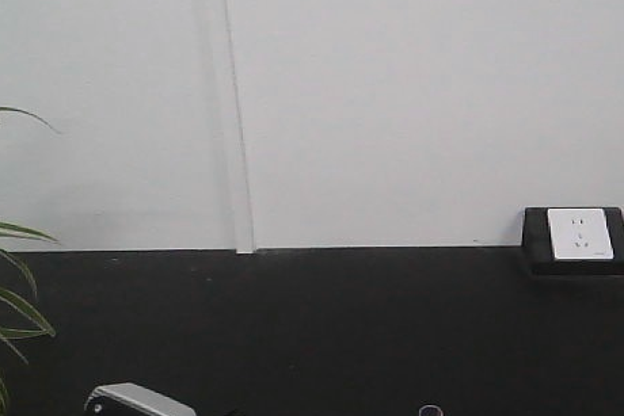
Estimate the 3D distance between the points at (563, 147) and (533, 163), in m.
0.049
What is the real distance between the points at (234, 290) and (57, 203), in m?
0.325
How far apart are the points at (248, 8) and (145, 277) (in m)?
0.427
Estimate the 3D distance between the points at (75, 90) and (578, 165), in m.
0.737
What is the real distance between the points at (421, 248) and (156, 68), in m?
0.470
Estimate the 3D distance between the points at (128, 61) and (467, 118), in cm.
48.6
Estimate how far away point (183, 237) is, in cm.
104.6
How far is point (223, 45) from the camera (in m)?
0.905
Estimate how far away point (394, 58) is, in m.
0.933
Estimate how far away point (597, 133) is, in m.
0.982
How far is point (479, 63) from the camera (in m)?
0.935
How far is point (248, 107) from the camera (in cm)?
95.2
